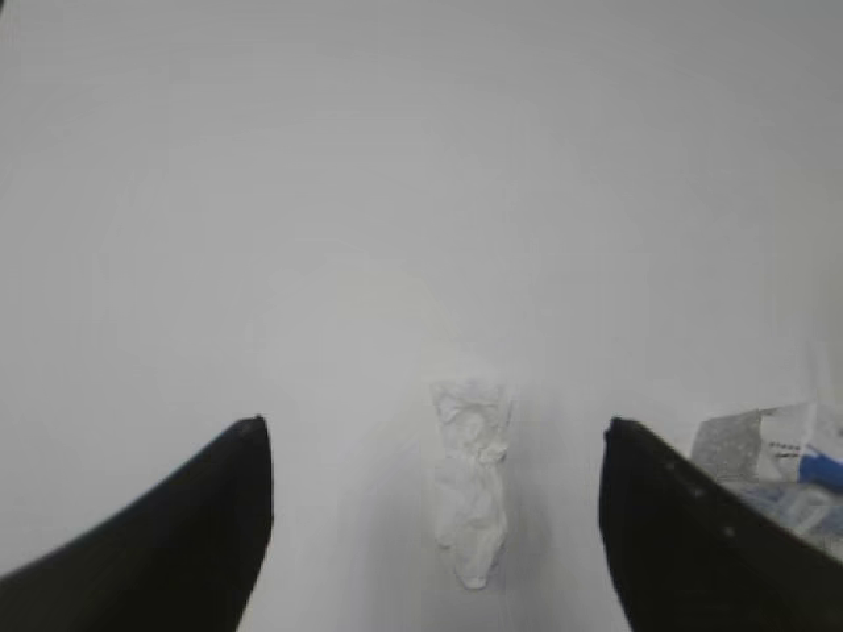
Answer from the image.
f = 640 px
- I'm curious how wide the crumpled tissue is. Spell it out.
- Four centimetres
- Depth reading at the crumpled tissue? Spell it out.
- Thirty-four centimetres
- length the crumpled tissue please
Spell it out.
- Ten centimetres
